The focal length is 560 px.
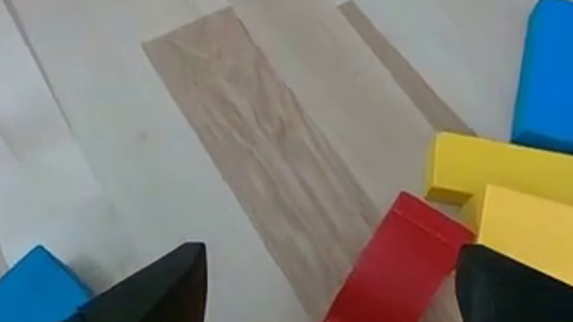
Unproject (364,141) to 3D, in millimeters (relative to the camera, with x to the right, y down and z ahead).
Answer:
(33, -8, 238)

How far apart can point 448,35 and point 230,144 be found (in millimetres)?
117

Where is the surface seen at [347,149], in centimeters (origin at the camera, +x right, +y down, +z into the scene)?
(2.6, -0.5, 23.6)

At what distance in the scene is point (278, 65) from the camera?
0.251 meters

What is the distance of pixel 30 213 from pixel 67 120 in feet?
0.138

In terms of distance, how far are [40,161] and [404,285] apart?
0.498 ft

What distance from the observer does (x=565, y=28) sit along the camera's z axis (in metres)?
0.250

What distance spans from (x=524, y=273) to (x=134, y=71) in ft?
0.647

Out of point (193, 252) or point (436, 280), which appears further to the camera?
point (436, 280)

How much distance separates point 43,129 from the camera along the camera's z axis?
23.1 cm

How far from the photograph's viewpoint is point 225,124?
237 millimetres

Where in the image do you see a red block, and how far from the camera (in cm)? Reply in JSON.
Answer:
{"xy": [388, 288], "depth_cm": 20.2}

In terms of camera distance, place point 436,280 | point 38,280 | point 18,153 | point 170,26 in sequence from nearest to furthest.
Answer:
point 38,280
point 436,280
point 18,153
point 170,26

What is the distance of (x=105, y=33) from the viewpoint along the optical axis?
0.252 m

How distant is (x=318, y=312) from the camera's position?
0.208 meters

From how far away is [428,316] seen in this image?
0.687ft

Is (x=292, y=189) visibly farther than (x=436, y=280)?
Yes

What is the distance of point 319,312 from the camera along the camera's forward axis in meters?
0.208
